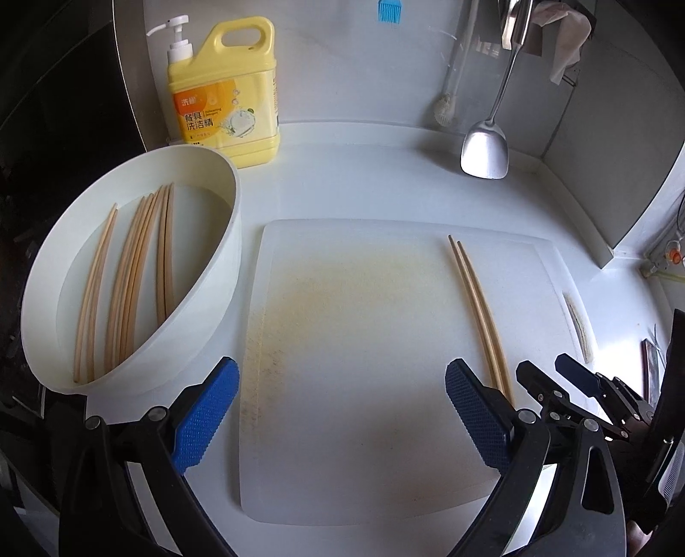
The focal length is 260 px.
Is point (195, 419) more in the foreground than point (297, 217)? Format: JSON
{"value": true}

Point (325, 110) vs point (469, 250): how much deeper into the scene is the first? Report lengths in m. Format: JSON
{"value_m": 0.086}

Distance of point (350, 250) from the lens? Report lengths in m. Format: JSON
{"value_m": 0.248}

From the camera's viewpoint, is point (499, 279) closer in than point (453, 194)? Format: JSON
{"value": true}

